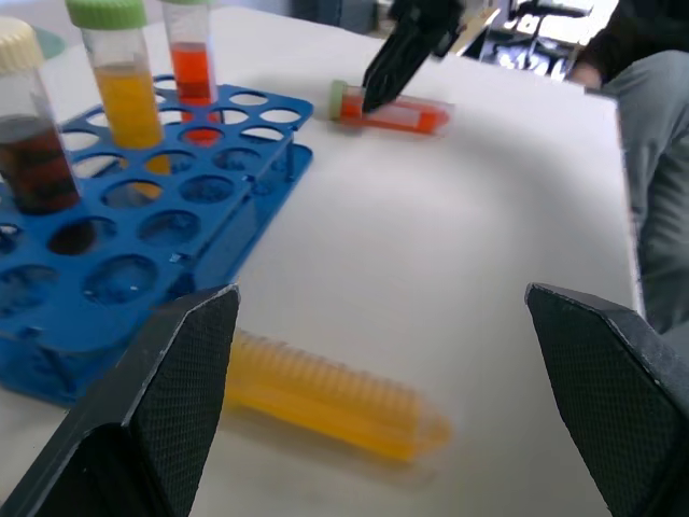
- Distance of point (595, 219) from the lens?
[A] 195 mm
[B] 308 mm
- B
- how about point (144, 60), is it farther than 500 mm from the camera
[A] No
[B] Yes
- A
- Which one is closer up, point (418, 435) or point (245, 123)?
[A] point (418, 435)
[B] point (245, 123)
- A
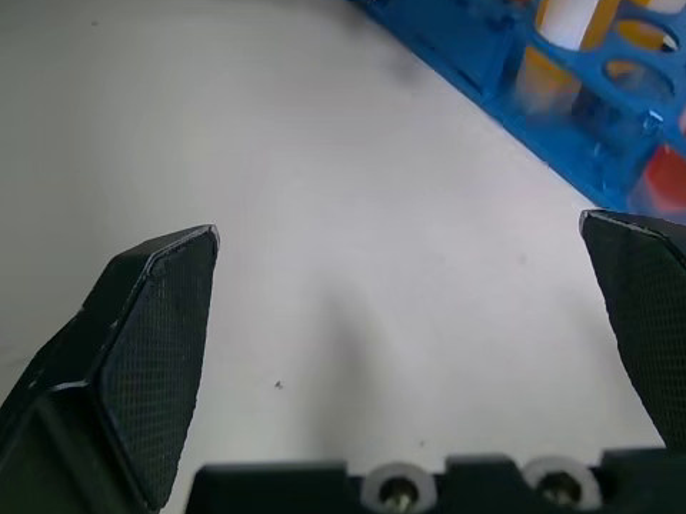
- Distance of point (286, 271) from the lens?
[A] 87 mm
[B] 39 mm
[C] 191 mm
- C
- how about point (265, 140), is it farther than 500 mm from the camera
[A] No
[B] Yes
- A
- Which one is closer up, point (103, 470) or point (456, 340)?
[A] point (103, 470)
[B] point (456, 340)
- A
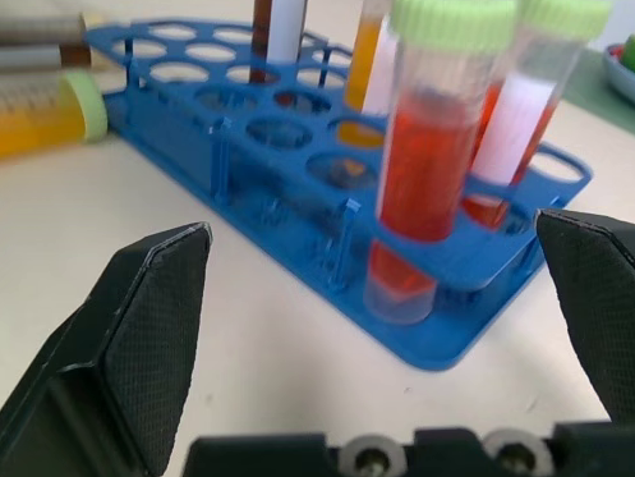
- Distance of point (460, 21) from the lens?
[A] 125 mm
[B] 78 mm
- A
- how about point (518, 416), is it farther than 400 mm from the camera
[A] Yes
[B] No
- B
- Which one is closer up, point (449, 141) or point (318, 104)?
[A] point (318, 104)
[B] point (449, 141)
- B
